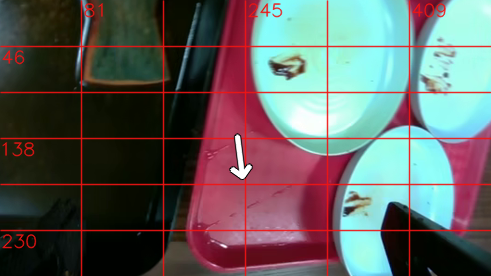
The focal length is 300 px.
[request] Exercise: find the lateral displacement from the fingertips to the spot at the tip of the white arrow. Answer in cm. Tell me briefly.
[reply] Roughly 0.8 centimetres to the right.
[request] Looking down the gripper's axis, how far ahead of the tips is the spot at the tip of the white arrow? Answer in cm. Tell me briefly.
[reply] 13.9 centimetres.
